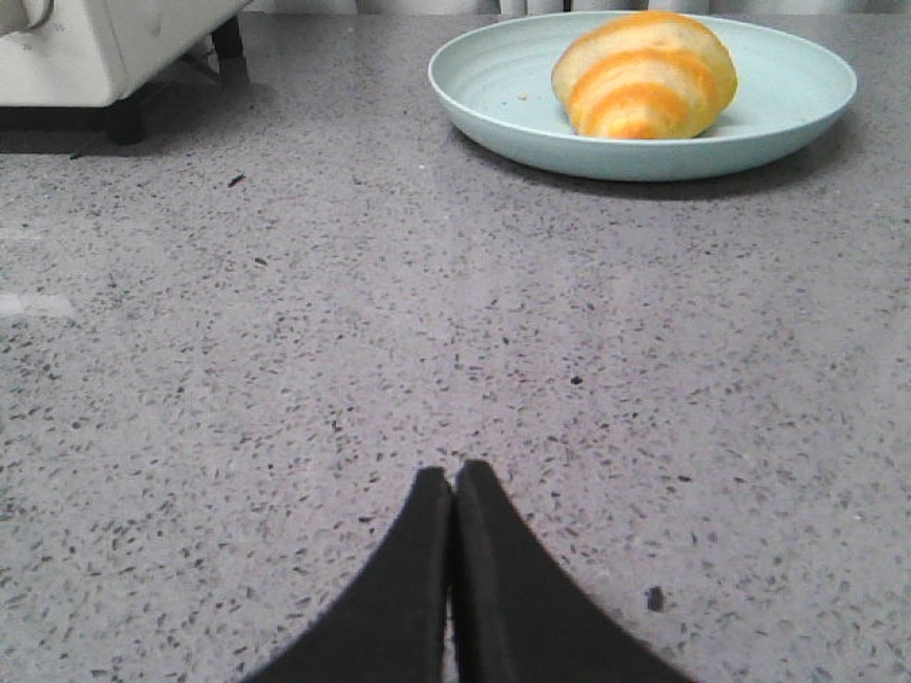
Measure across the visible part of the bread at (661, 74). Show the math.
Physical span ≈ 8.4 cm
Edges: (551, 74), (735, 74)
Span in the image = 735 − 551 = 184 px
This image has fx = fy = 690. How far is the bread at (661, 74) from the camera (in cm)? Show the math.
Depth = focal length × physical span / span in the image = 690 × 8.4 / 184 = 31.5 cm
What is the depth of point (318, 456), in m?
0.184
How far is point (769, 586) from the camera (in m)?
0.151
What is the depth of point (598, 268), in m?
0.253
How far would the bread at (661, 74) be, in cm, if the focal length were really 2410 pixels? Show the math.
Depth = focal length × physical span / span in the image = 2410 × 8.4 / 184 = 110.0 cm
